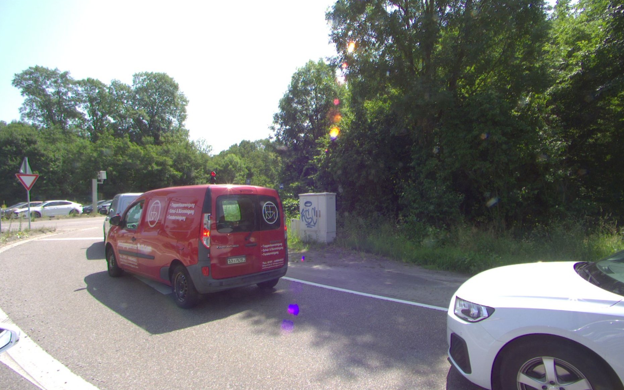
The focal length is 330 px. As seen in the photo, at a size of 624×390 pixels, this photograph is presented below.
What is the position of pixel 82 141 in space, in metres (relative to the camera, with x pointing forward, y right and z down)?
(53.90, -37.50, -8.30)

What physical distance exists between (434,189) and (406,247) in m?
3.24

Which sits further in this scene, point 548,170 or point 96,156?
point 96,156

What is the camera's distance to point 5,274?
6914 millimetres

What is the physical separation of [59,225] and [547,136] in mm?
24484

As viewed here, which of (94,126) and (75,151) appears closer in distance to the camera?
(75,151)

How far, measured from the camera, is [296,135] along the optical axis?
19439mm

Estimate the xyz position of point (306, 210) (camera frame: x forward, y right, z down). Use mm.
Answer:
(11396, -179, 507)

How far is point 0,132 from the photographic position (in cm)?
4364

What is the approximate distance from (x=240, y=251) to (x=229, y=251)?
0.17 m

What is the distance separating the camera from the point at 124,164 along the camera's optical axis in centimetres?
4814

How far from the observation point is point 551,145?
12.0 meters

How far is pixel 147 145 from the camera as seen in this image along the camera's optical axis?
52.7m

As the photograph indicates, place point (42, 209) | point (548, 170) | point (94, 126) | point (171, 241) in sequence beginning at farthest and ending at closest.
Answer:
point (94, 126) > point (42, 209) > point (548, 170) > point (171, 241)

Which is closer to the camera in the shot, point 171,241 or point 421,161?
point 171,241

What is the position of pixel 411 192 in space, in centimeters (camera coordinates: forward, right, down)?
(1102, 332, -6)

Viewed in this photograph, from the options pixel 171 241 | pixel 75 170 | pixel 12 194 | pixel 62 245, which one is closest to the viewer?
pixel 171 241

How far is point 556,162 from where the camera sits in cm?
1060

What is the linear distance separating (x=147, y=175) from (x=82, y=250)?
1694 inches

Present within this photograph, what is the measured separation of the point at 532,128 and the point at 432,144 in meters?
3.11

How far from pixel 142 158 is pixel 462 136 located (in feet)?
164

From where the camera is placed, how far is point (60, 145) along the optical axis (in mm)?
48272

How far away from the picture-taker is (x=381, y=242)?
9236 millimetres
